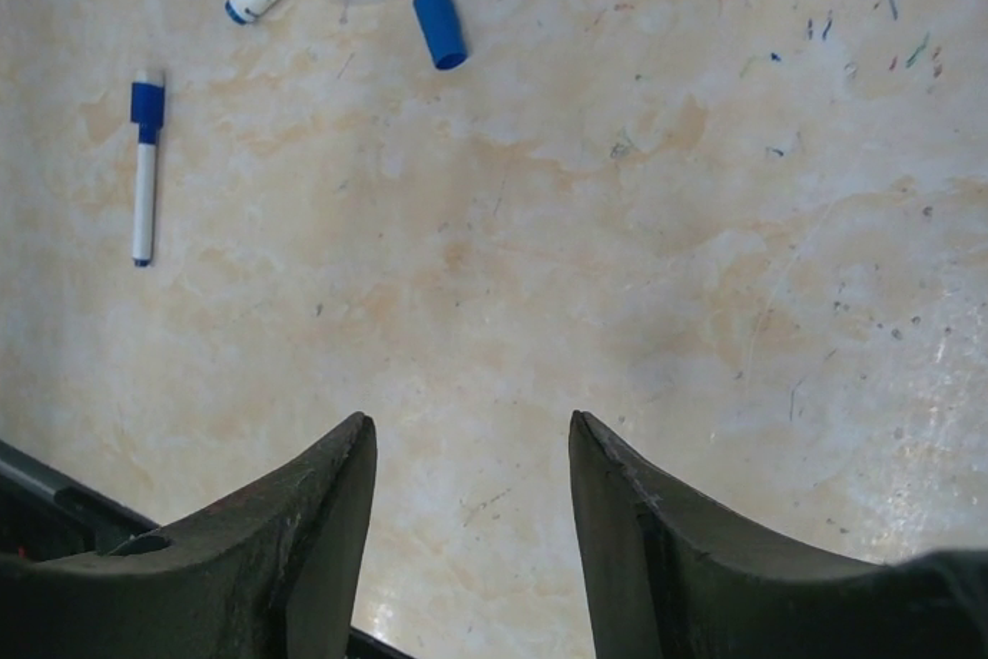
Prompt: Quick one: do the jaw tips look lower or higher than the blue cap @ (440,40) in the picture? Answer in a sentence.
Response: In the picture, the jaw tips appear lower than the blue cap @ (440,40).

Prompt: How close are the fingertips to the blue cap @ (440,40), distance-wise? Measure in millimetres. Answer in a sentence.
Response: The gap from the gripper tips to the blue cap @ (440,40) is around 189 millimeters.

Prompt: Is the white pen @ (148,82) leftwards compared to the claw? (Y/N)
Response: Y

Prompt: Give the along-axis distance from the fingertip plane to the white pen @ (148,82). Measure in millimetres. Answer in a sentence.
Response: Along the tool axis, the white pen @ (148,82) sits beyond the tool tip by 258 millimeters.

